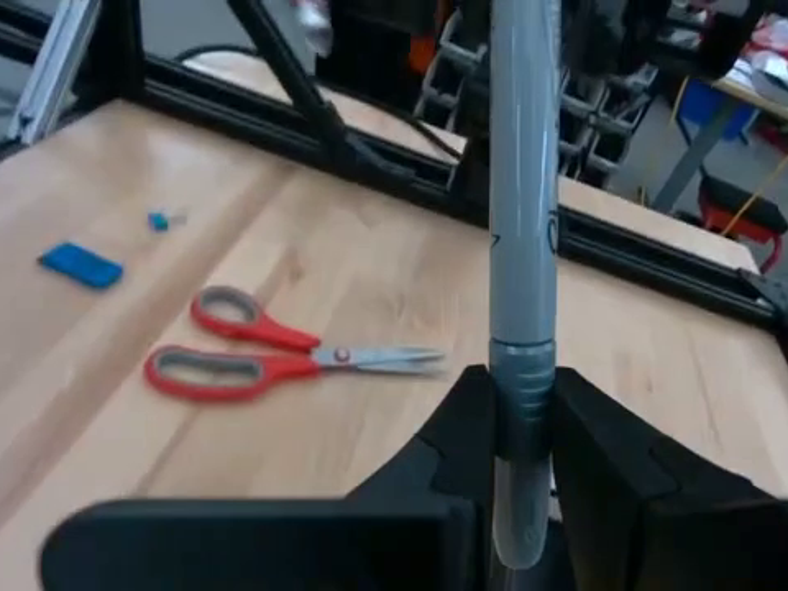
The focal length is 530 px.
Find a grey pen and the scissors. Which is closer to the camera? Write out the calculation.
Grey pen: pixel (522, 214), depth ≈ 9.0 cm
Scissors: pixel (283, 343), depth ≈ 35.3 cm
Depths: 9.0 < 35.3
Closer to the camera: grey pen
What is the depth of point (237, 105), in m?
0.531
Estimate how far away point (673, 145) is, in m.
3.233
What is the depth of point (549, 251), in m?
0.093
